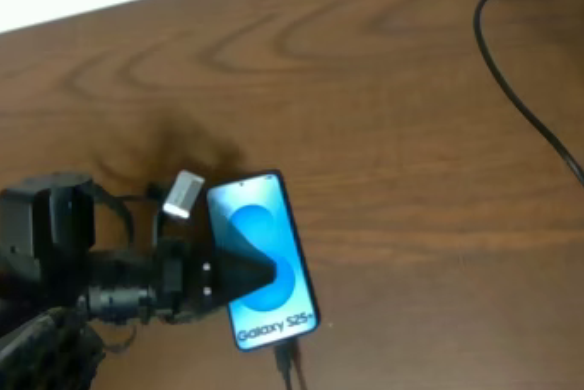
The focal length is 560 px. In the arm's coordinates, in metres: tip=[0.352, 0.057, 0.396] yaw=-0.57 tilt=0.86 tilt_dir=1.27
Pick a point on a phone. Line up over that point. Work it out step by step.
Phone: pixel (274, 313)
Spot straight below the gripper: (486, 361)
Error right in the picture ≈ -0.186 m
Error up in the picture ≈ 0.040 m
Picture right, in the arm's axes = (cos(yaw), sin(yaw)) = (cos(-0.57), sin(-0.57)) = (0.842, -0.540)
Picture up, in the arm's axes = (-sin(yaw), cos(yaw)) = (0.540, 0.842)
Move = error right × picture right + error up × picture up = -0.186 × (0.842, -0.540) + 0.040 × (0.540, 0.842) = (-0.135, 0.134) m
Goal = tip + move = (0.352, 0.057) + (-0.135, 0.134) = (0.217, 0.191) m
Distance to move = √((-0.135)² + 0.134²) = 0.190 m
Lined up to begin with (within 0.02 m)? 0.190 ≥ 0.02, so no
